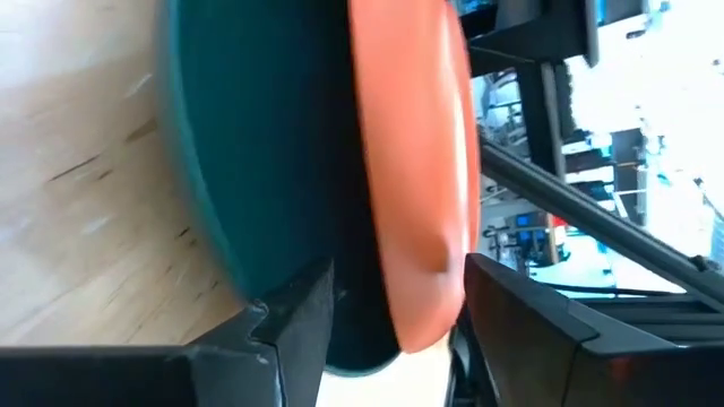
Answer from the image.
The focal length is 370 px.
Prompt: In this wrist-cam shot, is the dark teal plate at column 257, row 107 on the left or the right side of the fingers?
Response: Left.

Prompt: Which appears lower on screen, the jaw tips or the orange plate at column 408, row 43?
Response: The jaw tips.

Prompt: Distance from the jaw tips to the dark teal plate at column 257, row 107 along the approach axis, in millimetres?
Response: 50 millimetres.

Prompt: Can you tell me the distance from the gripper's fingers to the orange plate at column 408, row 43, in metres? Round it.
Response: 0.06 metres.

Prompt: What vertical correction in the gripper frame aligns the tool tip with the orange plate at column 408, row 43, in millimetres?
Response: Up 63 millimetres.

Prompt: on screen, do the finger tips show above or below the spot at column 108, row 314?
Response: Above.

